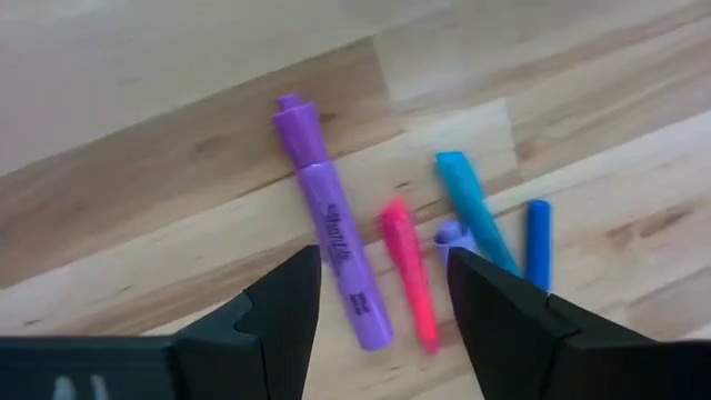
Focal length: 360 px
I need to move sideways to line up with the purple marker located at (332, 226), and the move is 0.021 metres left.
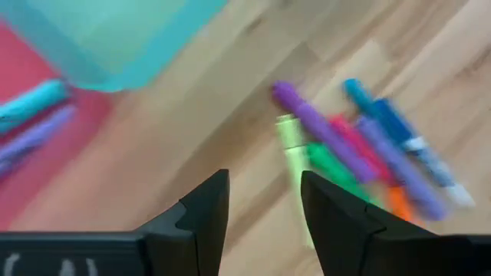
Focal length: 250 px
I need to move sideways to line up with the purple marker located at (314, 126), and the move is 0.048 metres right.
